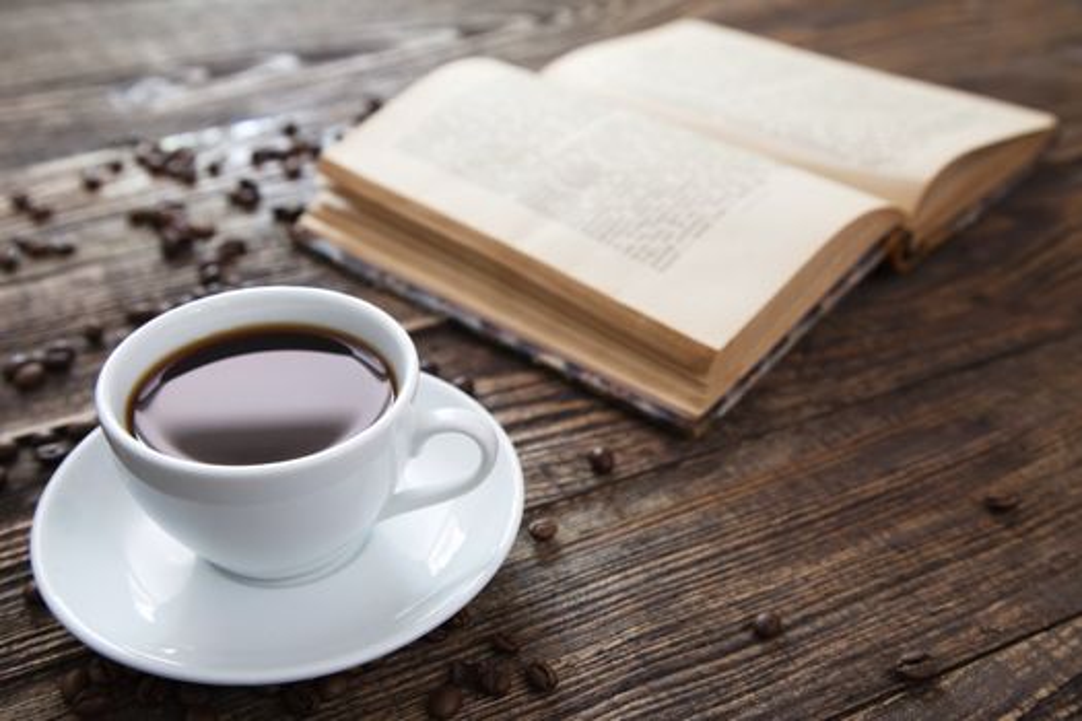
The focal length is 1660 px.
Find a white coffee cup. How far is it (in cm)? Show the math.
Location: (289, 489)
Edges: (104, 431), (491, 464)
Size in the image = sqrt((491 - 104)^2 + (464 - 431)^2) = 388 px
Physical size: about 11.1 cm
Distance = focal length * physical size / size in the image = 1660 * 11.1 / 388 = 47.5 cm
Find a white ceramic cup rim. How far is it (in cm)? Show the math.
Location: (256, 468)
Edges: (95, 398), (417, 369)
Size in the image = sqrt((417 - 95)^2 + (398 - 369)^2) = 323 px
Physical size: about 9.3 cm
Distance = focal length * physical size / size in the image = 1660 * 9.3 / 323 = 47.8 cm
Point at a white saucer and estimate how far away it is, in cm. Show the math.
Location: (254, 621)
Edges: (44, 596), (510, 546)
Size in the image = sqrt((510 - 44)^2 + (596 - 546)^2) = 469 px
Physical size: about 13.7 cm
Distance = focal length * physical size / size in the image = 1660 * 13.7 / 469 = 48.5 cm
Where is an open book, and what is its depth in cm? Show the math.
Location: (662, 200)
Edges: (310, 225), (1033, 157)
Size in the image = sqrt((1033 - 310)^2 + (225 - 157)^2) = 726 px
Physical size: about 28.4 cm
Distance = focal length * physical size / size in the image = 1660 * 28.4 / 726 = 64.9 cm
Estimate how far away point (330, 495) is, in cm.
46.4
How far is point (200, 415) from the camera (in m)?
0.493
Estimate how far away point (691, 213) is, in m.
0.629
